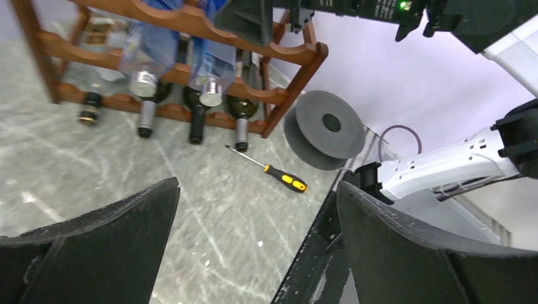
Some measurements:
> If pixels are streamed from the bottom row upward, does the blue bottle at (212, 79) arrive before the screwdriver at (292, 182)?
no
> Would a sideways shift to the camera's right take the gripper away from or toward the screwdriver at (292, 182)?
toward
